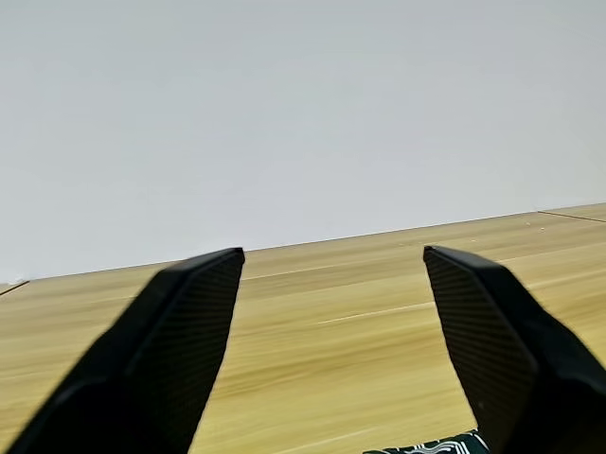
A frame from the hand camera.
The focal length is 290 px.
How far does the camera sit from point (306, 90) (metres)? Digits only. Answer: 0.623
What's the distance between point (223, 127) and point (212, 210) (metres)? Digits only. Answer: 0.182
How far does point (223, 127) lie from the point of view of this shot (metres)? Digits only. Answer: 0.617
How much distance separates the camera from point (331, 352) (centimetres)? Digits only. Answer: 31.7
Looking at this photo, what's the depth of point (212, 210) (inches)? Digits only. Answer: 25.7
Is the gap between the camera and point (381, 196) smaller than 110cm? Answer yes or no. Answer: Yes
